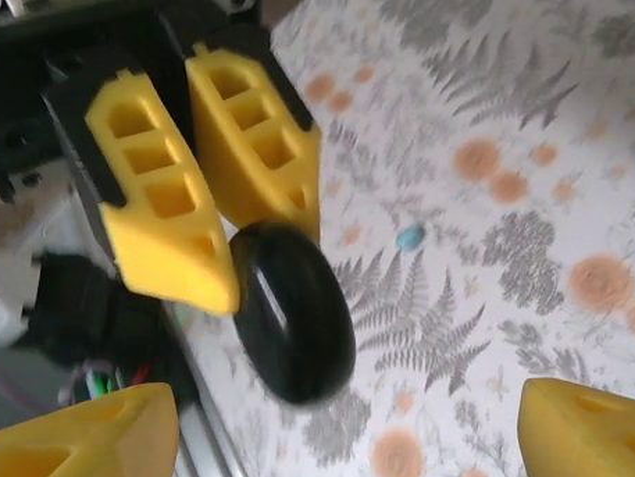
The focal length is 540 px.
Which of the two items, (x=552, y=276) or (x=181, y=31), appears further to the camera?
(x=552, y=276)

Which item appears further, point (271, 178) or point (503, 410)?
point (503, 410)

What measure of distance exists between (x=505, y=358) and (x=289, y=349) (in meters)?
0.308

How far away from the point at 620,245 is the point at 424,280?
149 mm

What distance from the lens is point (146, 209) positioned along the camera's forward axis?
0.132 metres

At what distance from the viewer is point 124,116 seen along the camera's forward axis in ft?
0.461

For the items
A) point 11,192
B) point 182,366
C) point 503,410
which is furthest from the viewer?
point 182,366

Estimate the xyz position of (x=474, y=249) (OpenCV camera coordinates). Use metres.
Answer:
(0.127, 0.009, 0.436)

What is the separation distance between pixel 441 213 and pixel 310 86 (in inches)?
9.42

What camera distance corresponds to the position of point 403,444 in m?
0.408

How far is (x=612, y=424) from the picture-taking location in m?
0.072

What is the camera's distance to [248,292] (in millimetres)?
131

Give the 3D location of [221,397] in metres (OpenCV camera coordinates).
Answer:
(-0.087, 0.144, 0.509)

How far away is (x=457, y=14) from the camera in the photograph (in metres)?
0.540

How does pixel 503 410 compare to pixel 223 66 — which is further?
pixel 503 410

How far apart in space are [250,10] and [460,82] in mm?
365

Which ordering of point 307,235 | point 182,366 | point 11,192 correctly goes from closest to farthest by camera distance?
point 307,235 → point 11,192 → point 182,366

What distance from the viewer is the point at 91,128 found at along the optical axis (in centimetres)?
13.4

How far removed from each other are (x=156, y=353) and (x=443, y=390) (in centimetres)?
29.5

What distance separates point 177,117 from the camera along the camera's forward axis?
172mm

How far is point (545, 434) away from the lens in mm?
84

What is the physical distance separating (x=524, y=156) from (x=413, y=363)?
0.193 meters

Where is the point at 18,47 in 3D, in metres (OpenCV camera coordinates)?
(-0.079, -0.050, 0.142)
